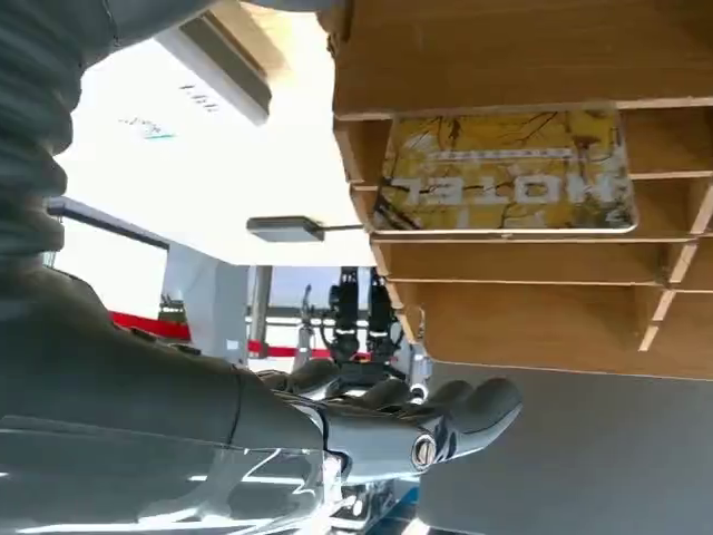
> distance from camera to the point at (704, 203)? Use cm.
12.6
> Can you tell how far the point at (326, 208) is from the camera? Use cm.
46.9
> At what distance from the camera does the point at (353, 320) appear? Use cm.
241.1
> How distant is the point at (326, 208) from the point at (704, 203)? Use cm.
36.7
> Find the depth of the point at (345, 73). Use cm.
12.9
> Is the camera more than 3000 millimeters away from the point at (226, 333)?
No
